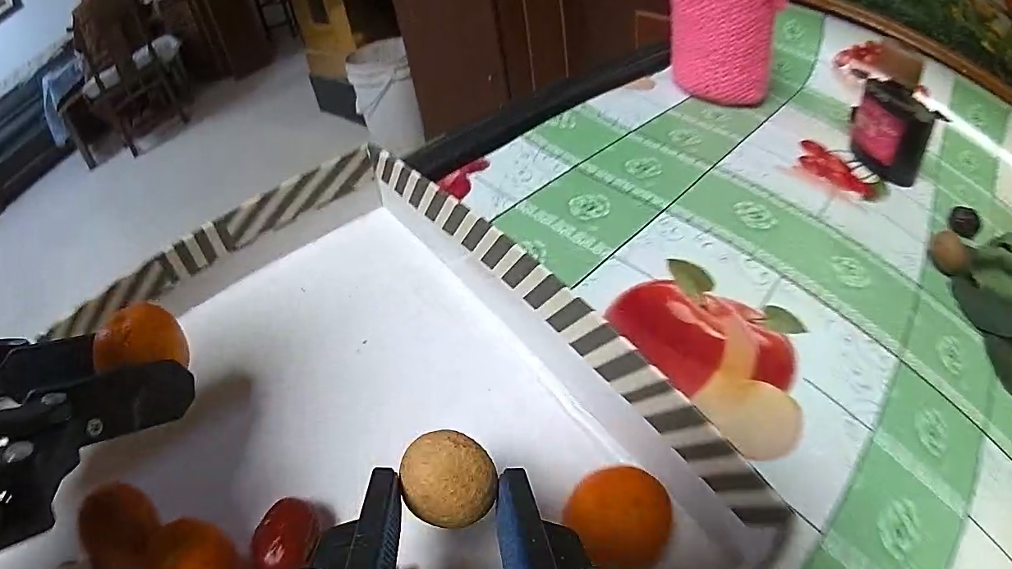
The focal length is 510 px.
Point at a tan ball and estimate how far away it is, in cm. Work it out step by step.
Pixel: (448, 478)
Edge pixels: (441, 429), (457, 529)
Size in the image = √((457 − 441)² + (529 − 429)²) = 101 px
Real size ≈ 2.4 cm
Distance = focal length × real size / size in the image = 510 × 2.4 / 101 = 12.1 cm
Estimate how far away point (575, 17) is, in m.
1.09
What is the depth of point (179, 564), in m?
0.12
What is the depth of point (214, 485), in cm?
16.6
